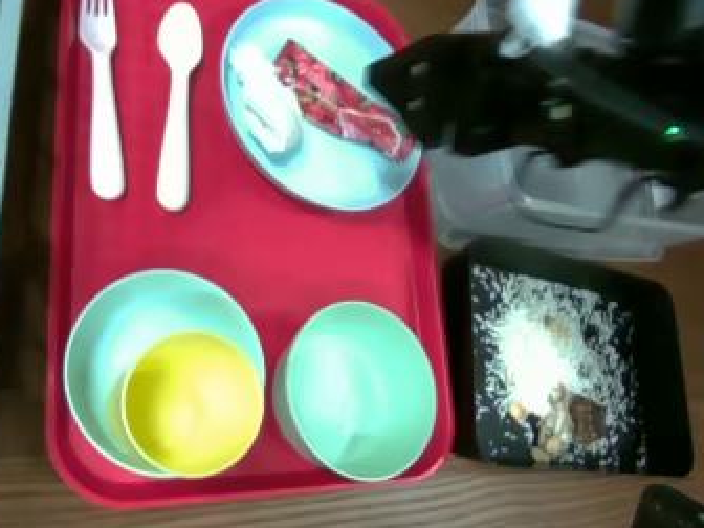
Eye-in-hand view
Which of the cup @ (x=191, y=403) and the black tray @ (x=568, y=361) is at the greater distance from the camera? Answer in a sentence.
Of the cup @ (x=191, y=403) and the black tray @ (x=568, y=361), the one farther from the camera is the black tray.
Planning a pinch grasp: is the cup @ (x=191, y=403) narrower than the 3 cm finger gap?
No
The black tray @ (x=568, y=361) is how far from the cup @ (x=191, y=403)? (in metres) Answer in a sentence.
The estimated distance from the black tray @ (x=568, y=361) to the cup @ (x=191, y=403) is 0.394 m.
